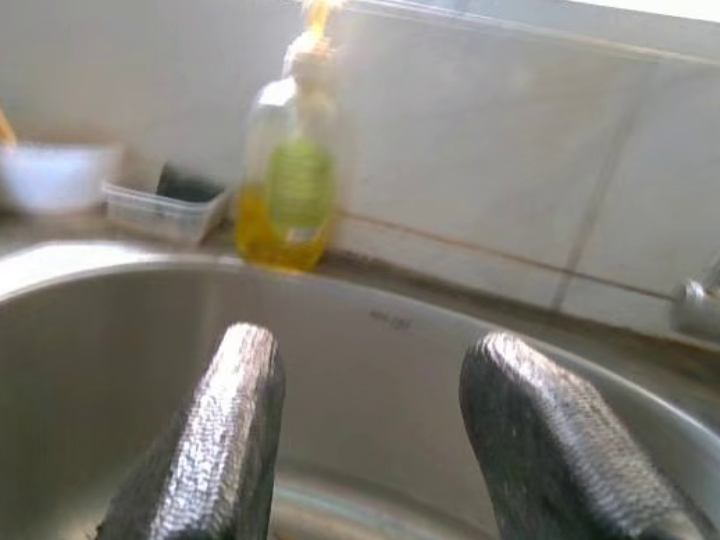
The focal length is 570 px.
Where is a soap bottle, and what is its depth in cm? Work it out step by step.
Position in the image: (293, 161)
Edge pixels: (251, 116), (343, 130)
Size in the image = sqrt((343 - 251)^2 + (130 - 116)^2) = 93 px
True size: about 6.2 cm
Distance = focal length * true size / size in the image = 570 * 6.2 / 93 = 38.0 cm
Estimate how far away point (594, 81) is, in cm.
37.1
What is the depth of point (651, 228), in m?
0.392
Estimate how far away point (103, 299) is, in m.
0.352
